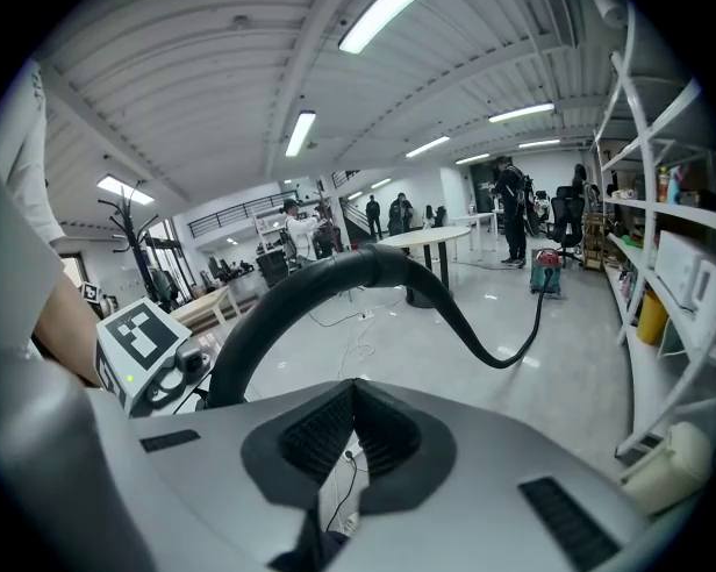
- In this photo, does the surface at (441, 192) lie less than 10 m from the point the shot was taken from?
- Yes.
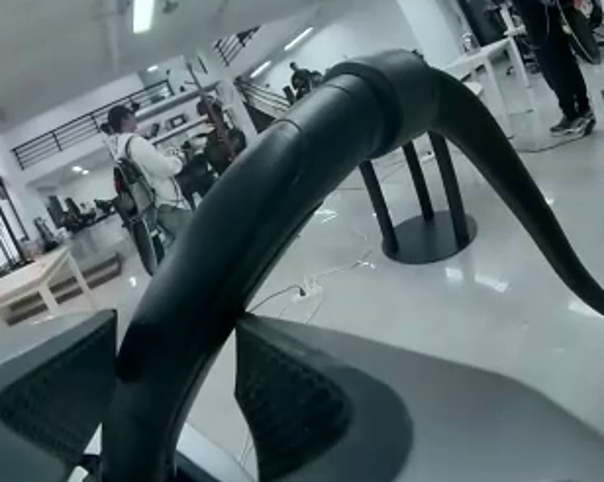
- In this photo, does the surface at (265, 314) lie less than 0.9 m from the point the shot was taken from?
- No.
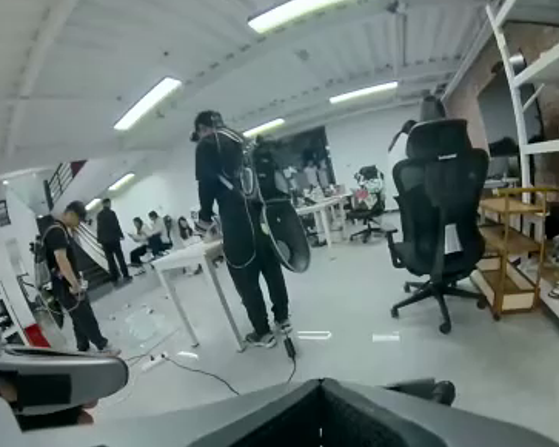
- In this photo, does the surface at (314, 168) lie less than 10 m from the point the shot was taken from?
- Yes.
